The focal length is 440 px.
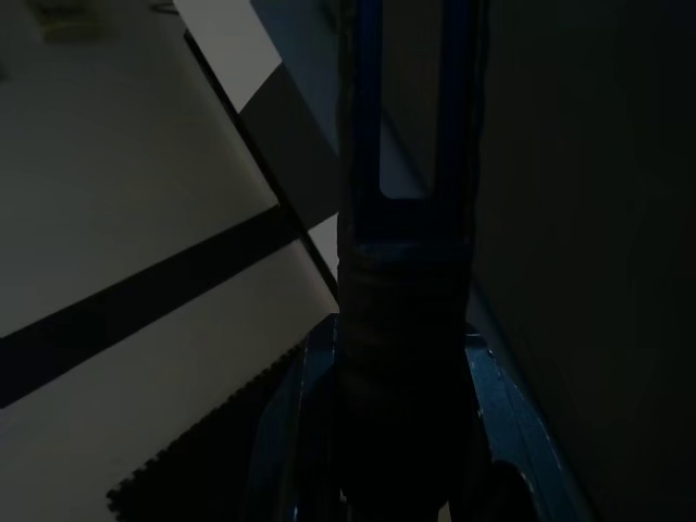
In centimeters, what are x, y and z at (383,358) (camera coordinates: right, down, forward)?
(0.5, 1.5, 6.6)

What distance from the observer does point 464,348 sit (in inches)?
2.72

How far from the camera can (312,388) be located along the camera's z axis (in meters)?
0.070

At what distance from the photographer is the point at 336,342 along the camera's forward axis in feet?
0.256

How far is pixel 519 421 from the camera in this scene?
0.219 ft

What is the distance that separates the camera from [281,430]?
65mm

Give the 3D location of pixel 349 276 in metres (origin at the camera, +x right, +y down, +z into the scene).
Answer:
(0.000, 0.003, 0.065)

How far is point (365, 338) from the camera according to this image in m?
0.067

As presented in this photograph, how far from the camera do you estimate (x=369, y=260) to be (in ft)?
0.206

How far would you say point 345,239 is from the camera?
0.064 m

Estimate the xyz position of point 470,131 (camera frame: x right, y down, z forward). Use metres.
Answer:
(0.017, -0.018, 0.063)

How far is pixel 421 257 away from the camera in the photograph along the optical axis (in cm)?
6.2
